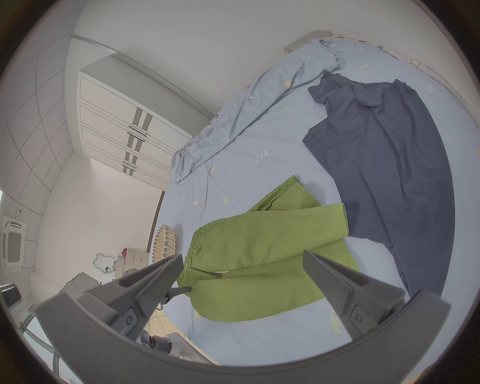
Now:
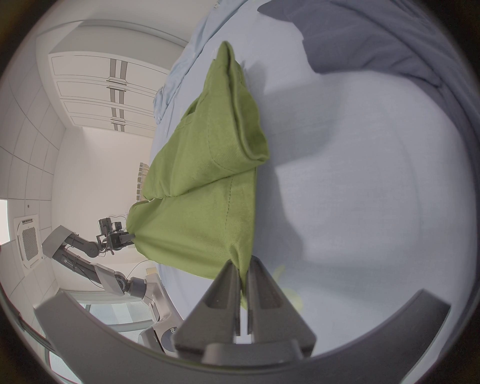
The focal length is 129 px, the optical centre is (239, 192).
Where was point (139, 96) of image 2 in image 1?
[156, 150]
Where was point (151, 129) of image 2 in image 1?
[159, 180]
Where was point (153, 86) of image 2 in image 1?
[171, 144]
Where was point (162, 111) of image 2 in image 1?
[185, 175]
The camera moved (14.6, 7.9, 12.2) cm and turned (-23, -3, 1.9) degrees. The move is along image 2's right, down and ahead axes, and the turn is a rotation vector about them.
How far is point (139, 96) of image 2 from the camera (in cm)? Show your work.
Match in image 1: (156, 150)
Lens distortion: too large to triangulate
Estimated depth ≈ 102.2 cm
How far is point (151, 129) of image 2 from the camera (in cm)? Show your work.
Match in image 1: (159, 180)
Lens distortion: too large to triangulate
Estimated depth ≈ 173.1 cm
